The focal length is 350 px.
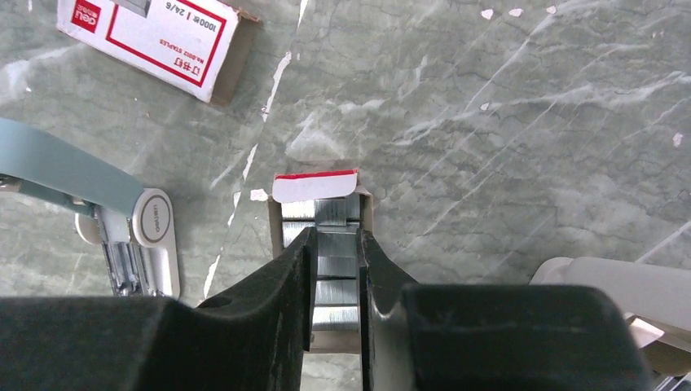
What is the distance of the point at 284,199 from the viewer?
0.452ft

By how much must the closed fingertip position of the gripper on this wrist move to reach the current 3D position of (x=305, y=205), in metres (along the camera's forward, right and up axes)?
(0.005, -0.015, 0.013)

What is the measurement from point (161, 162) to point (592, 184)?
192mm

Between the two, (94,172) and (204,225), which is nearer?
(94,172)

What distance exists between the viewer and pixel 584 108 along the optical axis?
0.143m

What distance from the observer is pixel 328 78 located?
14.8cm

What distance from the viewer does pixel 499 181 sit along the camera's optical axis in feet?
0.501

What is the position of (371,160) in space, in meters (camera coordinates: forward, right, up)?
(0.155, 0.008, 0.014)

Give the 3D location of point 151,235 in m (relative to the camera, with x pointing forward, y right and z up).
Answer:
(0.151, -0.086, -0.018)

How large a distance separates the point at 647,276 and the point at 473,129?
7.8cm

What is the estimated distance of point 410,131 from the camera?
0.151 metres

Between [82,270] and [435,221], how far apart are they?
17.9 centimetres

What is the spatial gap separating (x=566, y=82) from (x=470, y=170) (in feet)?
0.167

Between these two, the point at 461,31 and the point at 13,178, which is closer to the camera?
the point at 13,178

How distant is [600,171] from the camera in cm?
14.8

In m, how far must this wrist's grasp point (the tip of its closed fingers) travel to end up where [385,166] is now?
0.037

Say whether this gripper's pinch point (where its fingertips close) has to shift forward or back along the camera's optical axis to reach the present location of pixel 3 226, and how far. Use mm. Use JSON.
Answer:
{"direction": "forward", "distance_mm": 28}

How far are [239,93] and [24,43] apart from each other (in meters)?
0.098

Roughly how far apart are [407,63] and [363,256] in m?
0.083

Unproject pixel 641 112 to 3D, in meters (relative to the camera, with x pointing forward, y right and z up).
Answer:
(0.142, 0.117, 0.033)

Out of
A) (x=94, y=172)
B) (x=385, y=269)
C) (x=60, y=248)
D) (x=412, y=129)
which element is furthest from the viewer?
(x=60, y=248)

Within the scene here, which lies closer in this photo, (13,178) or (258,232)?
(13,178)

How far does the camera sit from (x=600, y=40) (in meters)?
0.137

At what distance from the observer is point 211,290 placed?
17.6cm

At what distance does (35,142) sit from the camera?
0.101 metres

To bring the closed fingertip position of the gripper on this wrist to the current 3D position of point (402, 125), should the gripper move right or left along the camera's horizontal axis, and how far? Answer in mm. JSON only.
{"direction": "right", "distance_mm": 27}

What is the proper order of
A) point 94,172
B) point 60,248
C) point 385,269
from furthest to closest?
point 60,248 → point 94,172 → point 385,269
